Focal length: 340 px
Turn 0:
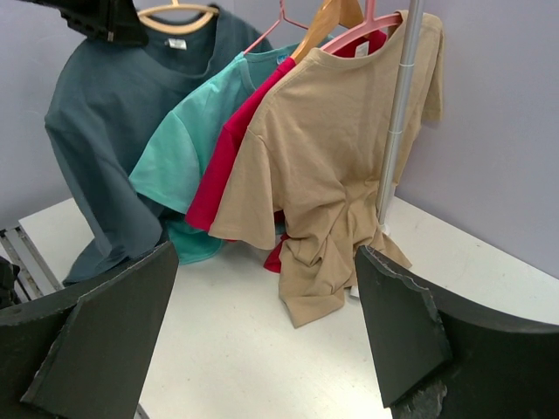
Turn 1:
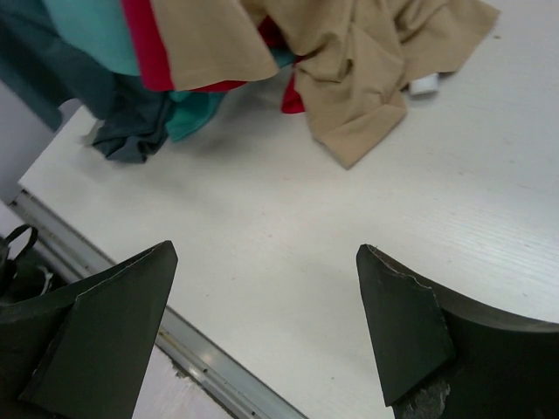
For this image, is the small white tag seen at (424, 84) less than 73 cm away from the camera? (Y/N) Y
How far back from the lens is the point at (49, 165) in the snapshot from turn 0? 79.2 cm
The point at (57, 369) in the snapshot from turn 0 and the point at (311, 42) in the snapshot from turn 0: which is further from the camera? the point at (311, 42) in the snapshot from turn 0
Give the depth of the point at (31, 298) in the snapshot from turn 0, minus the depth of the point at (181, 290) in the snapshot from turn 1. 20.8 cm
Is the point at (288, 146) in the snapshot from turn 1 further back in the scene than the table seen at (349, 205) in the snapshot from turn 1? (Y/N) Y
